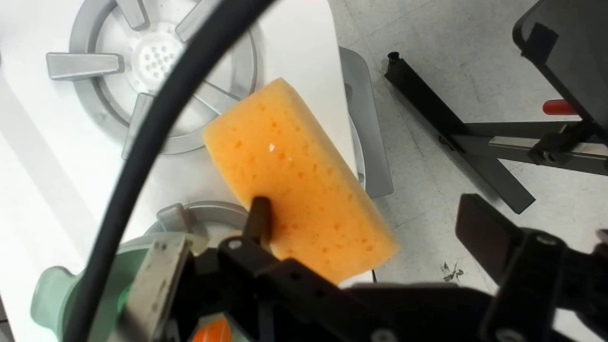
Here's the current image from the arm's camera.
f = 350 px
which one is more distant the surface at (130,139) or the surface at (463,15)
That would be the surface at (463,15).
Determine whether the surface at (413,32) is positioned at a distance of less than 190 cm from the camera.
Yes
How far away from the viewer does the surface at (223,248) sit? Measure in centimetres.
It's roughly 11 cm from the lens.
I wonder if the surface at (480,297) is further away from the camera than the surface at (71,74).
No
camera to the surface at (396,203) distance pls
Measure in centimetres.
The depth is 120 cm.
